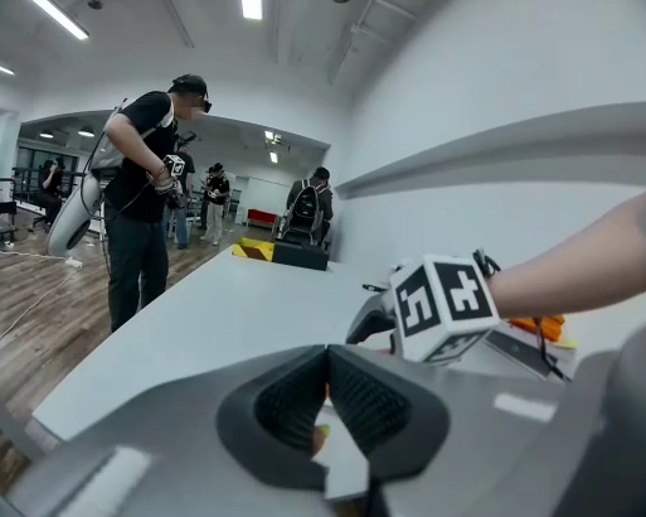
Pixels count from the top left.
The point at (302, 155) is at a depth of 4.4m.
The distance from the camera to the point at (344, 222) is 2.3m.
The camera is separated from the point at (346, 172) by 2.1m.
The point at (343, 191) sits 2.5m from the camera.
